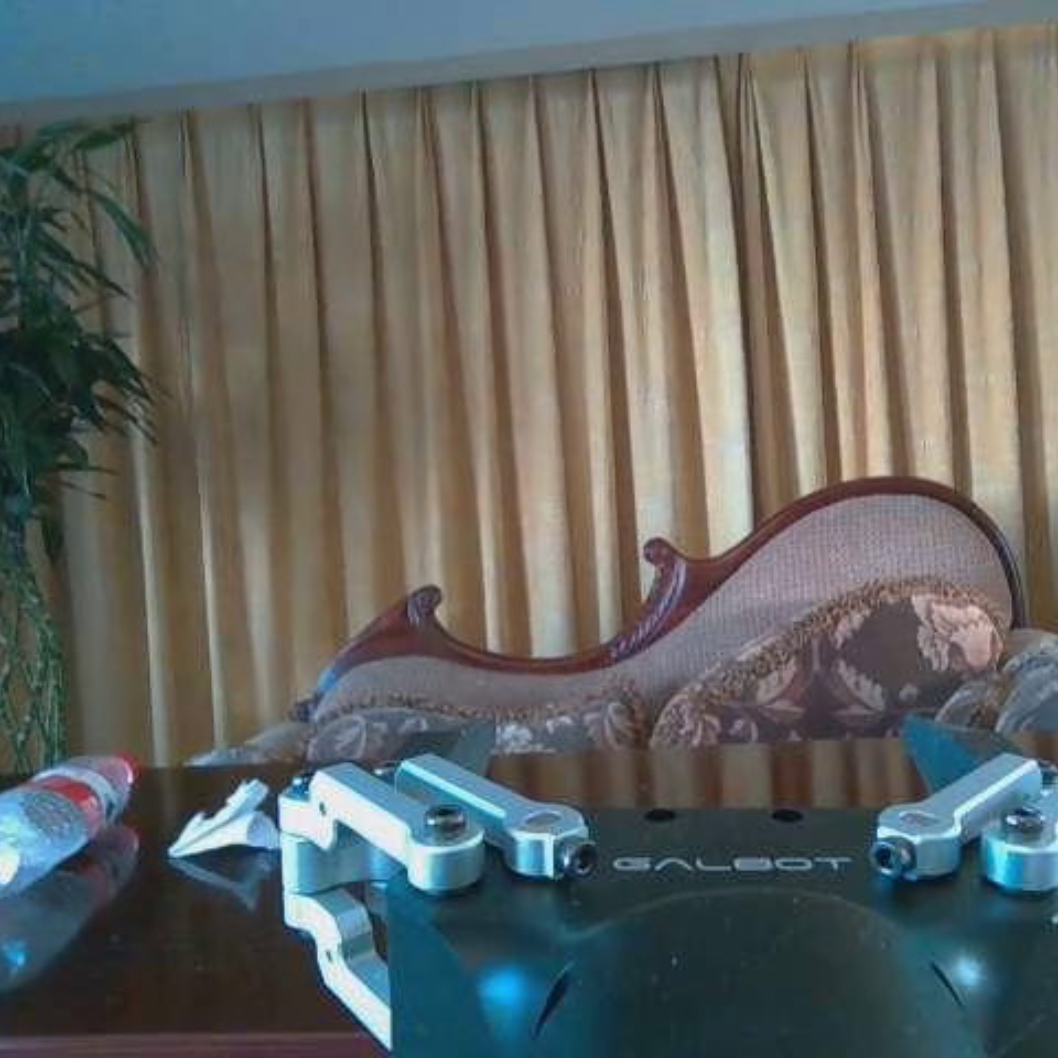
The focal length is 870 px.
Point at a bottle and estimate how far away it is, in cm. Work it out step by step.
Position in the image: (31, 821)
Edge pixels: (25, 784), (64, 860)
Size in the image = sqrt((64 - 25)**2 + (860 - 784)**2) = 85 px
Physical size ~ 6.2 cm
Depth = focal length * physical size / size in the image = 870 * 6.2 / 85 = 63.5 cm
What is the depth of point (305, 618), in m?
2.631
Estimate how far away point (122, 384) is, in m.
2.168
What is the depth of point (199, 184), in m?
2.616
